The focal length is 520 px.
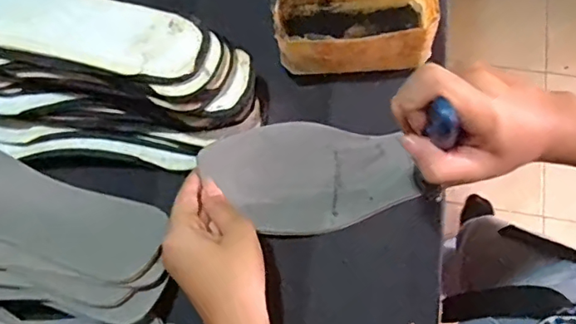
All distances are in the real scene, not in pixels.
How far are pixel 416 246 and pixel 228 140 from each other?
0.539ft

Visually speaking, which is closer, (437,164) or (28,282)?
(437,164)

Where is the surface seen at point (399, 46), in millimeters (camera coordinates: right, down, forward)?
(84, -87, 377)

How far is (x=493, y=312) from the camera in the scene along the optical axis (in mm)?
403

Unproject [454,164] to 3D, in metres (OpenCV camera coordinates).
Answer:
(0.089, 0.002, 0.270)

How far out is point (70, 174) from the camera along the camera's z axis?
0.445 metres

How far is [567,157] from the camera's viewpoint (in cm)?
28.6

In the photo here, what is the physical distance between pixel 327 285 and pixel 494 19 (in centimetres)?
119.7

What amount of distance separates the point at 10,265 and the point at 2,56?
5.79 inches

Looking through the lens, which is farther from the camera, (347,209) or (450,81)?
(347,209)

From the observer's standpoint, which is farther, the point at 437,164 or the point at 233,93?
the point at 233,93

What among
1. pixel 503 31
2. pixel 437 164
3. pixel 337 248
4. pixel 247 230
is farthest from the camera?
pixel 503 31

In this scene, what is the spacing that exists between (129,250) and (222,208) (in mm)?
70

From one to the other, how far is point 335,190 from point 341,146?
36 millimetres

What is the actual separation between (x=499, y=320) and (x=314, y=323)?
5.57 inches

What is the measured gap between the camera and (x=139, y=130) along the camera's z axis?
420 mm

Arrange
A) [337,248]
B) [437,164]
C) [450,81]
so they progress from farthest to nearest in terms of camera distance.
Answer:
[337,248] → [437,164] → [450,81]

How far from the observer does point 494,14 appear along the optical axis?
1339 millimetres

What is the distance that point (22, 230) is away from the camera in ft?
1.239

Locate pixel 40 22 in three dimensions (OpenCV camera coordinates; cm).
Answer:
(-17.8, -10.2, 38.8)

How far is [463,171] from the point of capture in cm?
27.2

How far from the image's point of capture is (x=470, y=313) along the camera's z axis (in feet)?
1.384

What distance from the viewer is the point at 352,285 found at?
1.259 ft
